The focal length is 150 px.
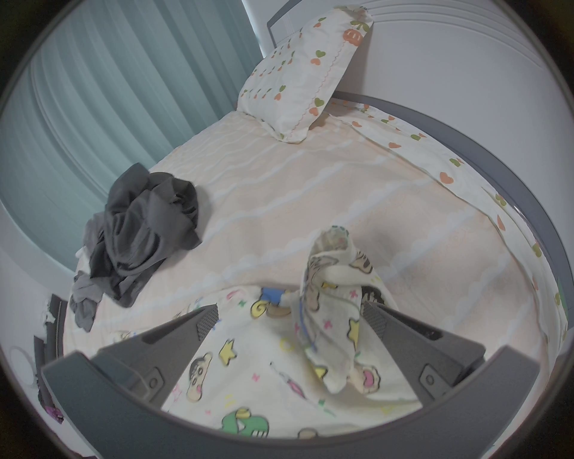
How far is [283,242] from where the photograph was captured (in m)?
0.176

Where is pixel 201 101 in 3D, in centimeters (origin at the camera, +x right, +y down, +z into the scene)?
(-61.2, -92.1, 82.6)

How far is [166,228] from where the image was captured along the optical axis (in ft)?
0.576

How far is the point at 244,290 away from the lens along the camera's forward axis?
5.55 inches

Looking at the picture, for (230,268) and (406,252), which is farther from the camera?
(230,268)

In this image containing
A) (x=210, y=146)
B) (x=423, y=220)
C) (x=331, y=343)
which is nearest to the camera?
(x=331, y=343)

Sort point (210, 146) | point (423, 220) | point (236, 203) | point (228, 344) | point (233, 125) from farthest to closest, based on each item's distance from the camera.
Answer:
point (233, 125)
point (210, 146)
point (236, 203)
point (423, 220)
point (228, 344)

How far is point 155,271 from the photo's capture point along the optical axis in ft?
0.707

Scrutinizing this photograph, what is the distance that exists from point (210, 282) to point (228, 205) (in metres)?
0.125

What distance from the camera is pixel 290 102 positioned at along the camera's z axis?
299 mm

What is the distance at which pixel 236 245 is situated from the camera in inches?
7.53

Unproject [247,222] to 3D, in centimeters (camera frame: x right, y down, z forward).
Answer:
(-5.4, -1.0, 21.0)

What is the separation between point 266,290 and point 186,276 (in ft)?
0.456

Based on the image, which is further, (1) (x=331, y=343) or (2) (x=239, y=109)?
(2) (x=239, y=109)

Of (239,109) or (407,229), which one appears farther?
(239,109)

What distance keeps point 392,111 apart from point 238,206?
450 mm

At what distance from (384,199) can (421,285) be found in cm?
10.4

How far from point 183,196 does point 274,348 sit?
0.276 m

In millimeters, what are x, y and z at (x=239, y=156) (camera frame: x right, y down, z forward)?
(-109, -171, 333)

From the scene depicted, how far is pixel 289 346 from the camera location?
0.102m

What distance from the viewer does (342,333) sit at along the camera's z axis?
0.287ft

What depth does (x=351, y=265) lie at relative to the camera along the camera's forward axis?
12.7 centimetres

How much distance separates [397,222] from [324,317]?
130 mm
